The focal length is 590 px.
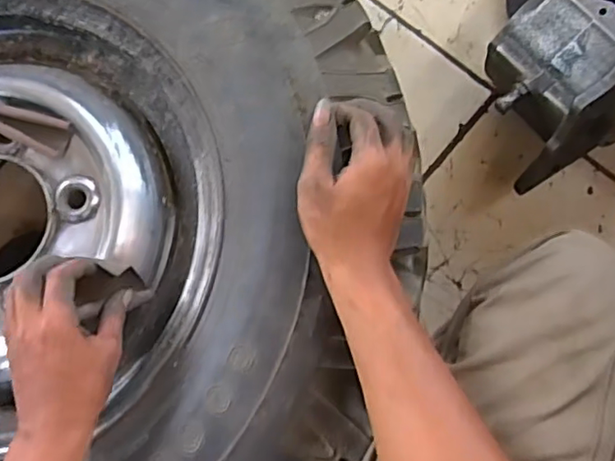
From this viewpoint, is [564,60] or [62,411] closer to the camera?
[62,411]

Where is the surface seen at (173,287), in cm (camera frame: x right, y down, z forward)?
(-12.6, 5.1, 56.0)

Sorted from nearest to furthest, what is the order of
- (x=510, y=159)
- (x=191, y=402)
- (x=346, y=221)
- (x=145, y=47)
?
(x=346, y=221), (x=191, y=402), (x=145, y=47), (x=510, y=159)

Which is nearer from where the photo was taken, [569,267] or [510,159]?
[569,267]

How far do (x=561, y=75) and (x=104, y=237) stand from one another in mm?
449

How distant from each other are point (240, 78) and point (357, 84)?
100 mm

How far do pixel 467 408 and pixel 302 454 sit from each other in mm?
147

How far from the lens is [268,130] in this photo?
48.9 centimetres

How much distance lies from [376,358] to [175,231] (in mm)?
248

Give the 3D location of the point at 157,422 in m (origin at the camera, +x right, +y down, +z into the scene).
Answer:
(-0.120, 0.151, 0.486)

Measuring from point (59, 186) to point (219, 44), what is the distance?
200mm

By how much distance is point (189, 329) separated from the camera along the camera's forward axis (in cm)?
50.7

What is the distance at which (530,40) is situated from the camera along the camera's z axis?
1.852 ft

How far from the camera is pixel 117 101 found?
0.568 metres

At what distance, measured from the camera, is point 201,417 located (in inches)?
18.49

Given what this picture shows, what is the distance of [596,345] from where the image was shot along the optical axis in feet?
1.344

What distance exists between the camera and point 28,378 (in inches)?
17.47

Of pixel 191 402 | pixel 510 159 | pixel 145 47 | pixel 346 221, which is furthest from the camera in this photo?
pixel 510 159

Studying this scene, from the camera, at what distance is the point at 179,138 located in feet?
1.832

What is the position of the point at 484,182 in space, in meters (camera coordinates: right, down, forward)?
(0.204, -0.057, 0.685)

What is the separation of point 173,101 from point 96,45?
10.8cm

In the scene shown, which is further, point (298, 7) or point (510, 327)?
point (298, 7)

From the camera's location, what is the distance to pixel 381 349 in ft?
1.313
